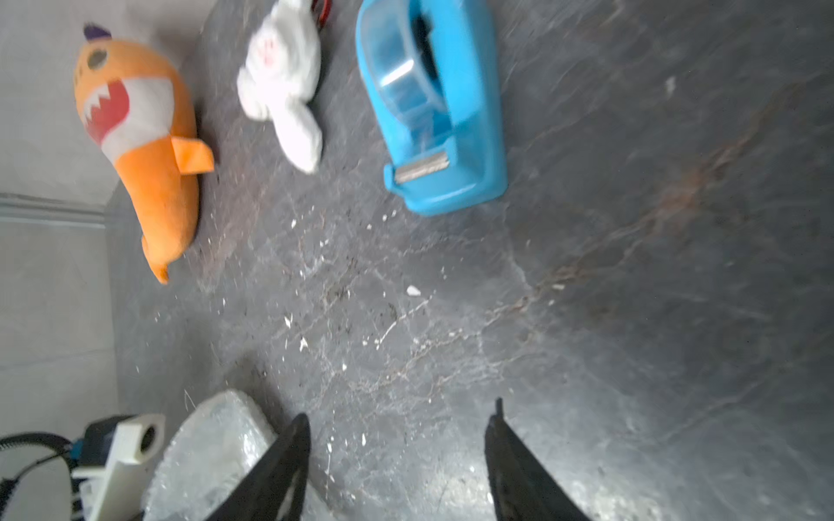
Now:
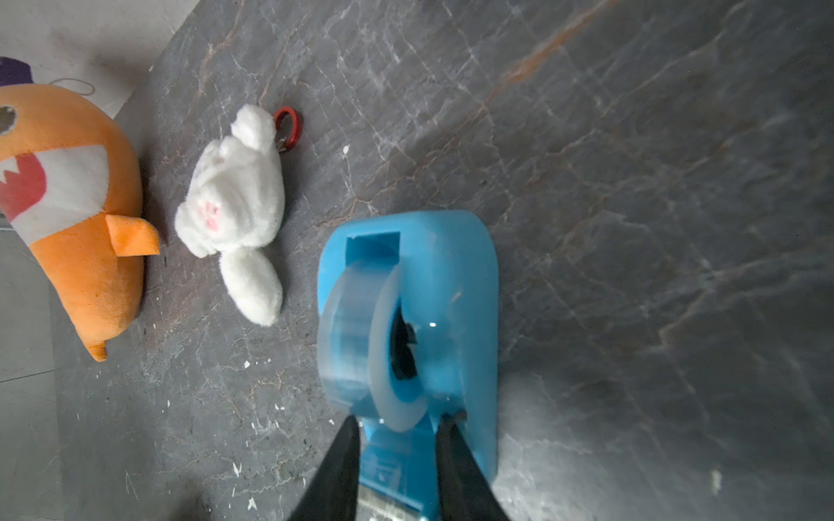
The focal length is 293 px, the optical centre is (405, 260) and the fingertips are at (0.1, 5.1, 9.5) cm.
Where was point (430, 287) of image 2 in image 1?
out of view
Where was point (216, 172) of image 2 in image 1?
[271, 21]
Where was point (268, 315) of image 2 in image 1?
[311, 155]
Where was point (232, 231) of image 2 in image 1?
[284, 64]
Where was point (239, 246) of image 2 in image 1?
[287, 93]
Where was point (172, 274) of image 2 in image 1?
[224, 186]
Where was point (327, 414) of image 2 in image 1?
[365, 222]
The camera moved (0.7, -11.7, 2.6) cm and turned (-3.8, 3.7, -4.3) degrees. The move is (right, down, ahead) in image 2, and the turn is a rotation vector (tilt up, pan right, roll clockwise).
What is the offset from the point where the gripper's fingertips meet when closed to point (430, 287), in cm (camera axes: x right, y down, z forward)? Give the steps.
Match in image 1: out of view, so can't triangulate
Depth by eye ≈ 8.3 cm
Right of the camera = (x - centre x) · depth / focal length = (430 - 405) · 8.3 / 293 = 0.7 cm
Down from the camera = (y - centre y) · depth / focal length = (287 - 260) · 8.3 / 293 = 0.8 cm
Offset = (right, down, depth) - fingertips = (0.7, 0.8, 8.3) - (0.1, 5.1, 9.5) = (0.6, -4.3, -1.2) cm
Would closing now pinch that exact spot? no
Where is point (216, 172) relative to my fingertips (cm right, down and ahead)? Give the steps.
Match in image 1: (271, 21)
Lens distortion: small, but non-square pixels can throw off triangulation
Depth by eye ≈ 14.6 cm
Right of the camera ≈ -9.4 cm
Down from the camera ≈ -4.1 cm
Offset = (right, down, depth) - fingertips = (-9.4, -4.1, 14.6) - (0.1, 5.1, 9.5) = (-9.5, -9.2, 5.1) cm
Would closing now pinch that exact spot? no
